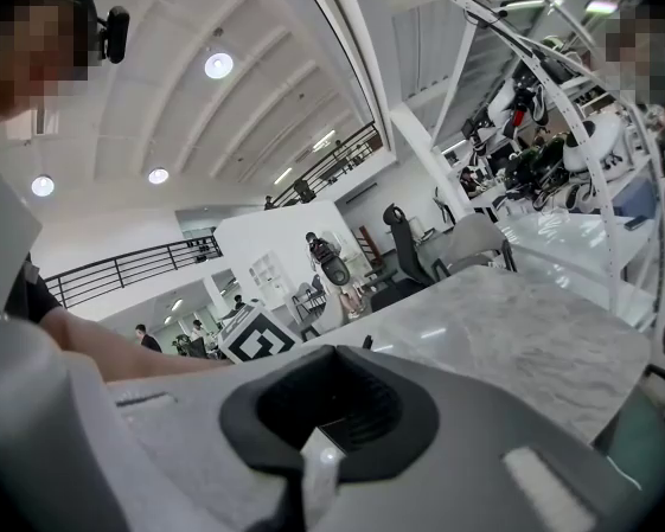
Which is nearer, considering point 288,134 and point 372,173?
point 372,173

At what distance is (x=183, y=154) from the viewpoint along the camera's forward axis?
13.985 feet

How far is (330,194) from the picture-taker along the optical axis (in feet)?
16.339

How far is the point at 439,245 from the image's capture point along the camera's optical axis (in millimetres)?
3844

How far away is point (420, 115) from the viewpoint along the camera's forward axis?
2.808 m

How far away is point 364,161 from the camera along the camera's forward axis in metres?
4.433

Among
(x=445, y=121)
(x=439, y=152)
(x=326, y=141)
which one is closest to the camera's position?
(x=445, y=121)

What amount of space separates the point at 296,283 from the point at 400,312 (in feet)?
13.331

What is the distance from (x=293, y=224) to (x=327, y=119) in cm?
557.3

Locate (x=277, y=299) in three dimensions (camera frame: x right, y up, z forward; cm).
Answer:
(-147.9, -90.9, 471.9)

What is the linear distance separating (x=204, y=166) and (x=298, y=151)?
4.126 m

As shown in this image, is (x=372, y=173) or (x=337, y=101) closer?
(x=372, y=173)

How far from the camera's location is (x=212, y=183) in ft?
19.840

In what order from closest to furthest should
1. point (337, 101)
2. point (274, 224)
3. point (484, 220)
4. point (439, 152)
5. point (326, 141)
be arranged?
point (484, 220)
point (439, 152)
point (274, 224)
point (337, 101)
point (326, 141)

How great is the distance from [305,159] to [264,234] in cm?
528.2

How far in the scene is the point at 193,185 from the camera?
5347 millimetres

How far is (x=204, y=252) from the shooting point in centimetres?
534.9

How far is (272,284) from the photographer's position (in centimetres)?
468.1

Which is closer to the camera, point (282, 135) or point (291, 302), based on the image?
point (291, 302)

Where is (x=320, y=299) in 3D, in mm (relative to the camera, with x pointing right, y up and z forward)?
(-281, -791, 4204)

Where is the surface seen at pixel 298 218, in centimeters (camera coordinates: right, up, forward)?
(-80.2, 110.0, 402.1)

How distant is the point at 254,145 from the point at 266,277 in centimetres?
510.9

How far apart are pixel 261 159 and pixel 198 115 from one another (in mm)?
3223
